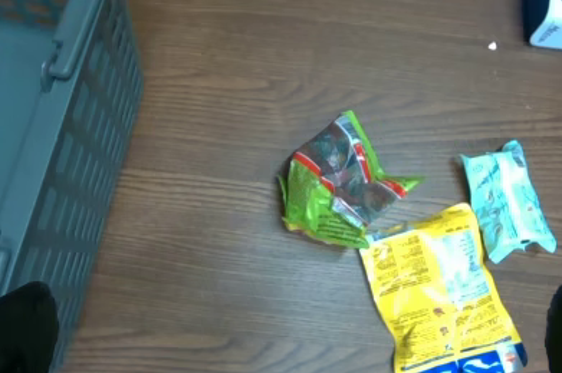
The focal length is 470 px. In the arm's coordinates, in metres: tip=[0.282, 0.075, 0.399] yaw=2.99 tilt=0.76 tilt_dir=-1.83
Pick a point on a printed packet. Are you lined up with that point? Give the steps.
Printed packet: at (339, 191)
Going straight down, the gripper lands at: (251, 293)
Gap right in the image ≈ 0.084 m
Gap up in the image ≈ 0.099 m
Image right, in the arm's axes = (cos(yaw), sin(yaw)) = (cos(2.99), sin(2.99)) = (-0.989, 0.151)
Image up, in the arm's axes = (-sin(yaw), cos(yaw)) = (-0.151, -0.989)
Move = gap right × image right + gap up × image up = 0.084 × (-0.989, 0.151) + 0.099 × (-0.151, -0.989) = (-0.098, -0.085) m
Target = tip + move = (0.282, 0.075) + (-0.098, -0.085) = (0.184, -0.010) m
Length of the move = √((-0.098)² + (-0.085)²) = 0.130 m
Lined up (within 0.02 m)? 0.130 ≥ 0.02, so no
